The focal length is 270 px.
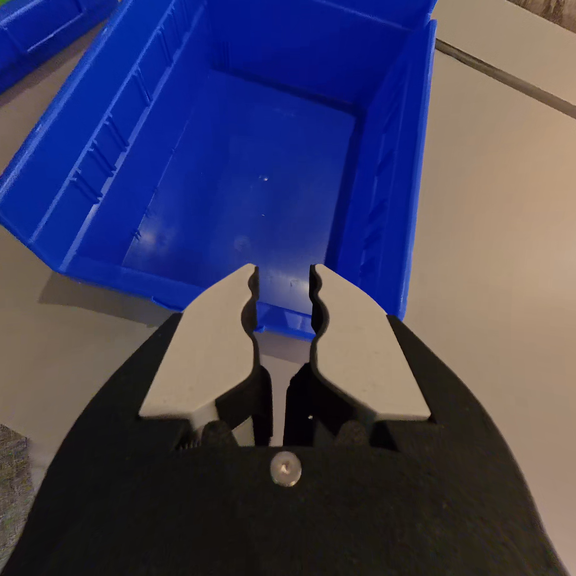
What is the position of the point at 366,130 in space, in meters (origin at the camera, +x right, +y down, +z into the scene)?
(0.085, -0.169, 0.285)

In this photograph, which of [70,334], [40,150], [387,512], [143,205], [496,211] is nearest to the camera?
[387,512]

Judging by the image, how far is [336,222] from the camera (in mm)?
263

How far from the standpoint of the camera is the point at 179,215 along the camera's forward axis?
243mm

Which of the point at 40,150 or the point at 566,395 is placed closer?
the point at 40,150

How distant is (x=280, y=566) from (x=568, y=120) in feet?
1.802

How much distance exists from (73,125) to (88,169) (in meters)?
0.025

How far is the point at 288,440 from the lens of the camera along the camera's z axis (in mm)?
207

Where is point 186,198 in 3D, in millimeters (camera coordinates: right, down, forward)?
(-95, -84, 248)

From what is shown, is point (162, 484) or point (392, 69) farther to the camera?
point (392, 69)

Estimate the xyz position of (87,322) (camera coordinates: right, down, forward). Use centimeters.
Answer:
(-16.0, 2.7, 21.1)

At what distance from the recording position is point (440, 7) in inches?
14.90

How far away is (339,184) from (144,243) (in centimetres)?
19.6

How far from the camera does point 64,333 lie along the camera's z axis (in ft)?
0.679

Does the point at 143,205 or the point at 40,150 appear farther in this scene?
the point at 143,205

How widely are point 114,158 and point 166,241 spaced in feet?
0.232

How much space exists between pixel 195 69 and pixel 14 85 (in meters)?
0.178

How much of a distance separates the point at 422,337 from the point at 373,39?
0.909 ft

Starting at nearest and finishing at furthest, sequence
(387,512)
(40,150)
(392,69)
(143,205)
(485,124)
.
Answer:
(387,512)
(40,150)
(143,205)
(392,69)
(485,124)

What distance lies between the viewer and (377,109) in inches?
10.50

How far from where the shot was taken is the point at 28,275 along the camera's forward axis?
214 millimetres

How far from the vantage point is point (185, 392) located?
0.222 ft

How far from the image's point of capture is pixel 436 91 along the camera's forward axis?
0.333 meters
